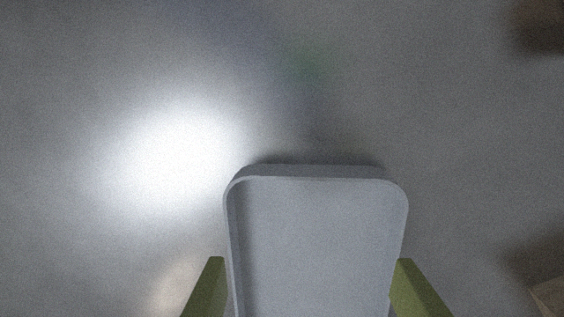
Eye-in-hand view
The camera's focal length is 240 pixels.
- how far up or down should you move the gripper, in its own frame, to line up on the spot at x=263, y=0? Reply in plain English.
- The spot at x=263, y=0 is 11.0 cm up.
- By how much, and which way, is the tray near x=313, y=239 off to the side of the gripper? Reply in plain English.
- Best guess: 0.9 cm right.
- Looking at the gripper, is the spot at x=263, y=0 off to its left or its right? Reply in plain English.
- The spot at x=263, y=0? left.
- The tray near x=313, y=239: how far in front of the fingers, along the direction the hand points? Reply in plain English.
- About 5.3 cm along the axis.
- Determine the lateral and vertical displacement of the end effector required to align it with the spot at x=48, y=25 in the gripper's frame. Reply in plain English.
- Adjust 13.8 cm left and 10.1 cm up.
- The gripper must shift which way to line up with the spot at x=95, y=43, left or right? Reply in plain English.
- Left, judging by the image.
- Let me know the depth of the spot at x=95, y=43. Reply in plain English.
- 13.1 cm, roughly.
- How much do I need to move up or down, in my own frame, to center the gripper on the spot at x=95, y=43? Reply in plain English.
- A correction of 9.2 cm up.
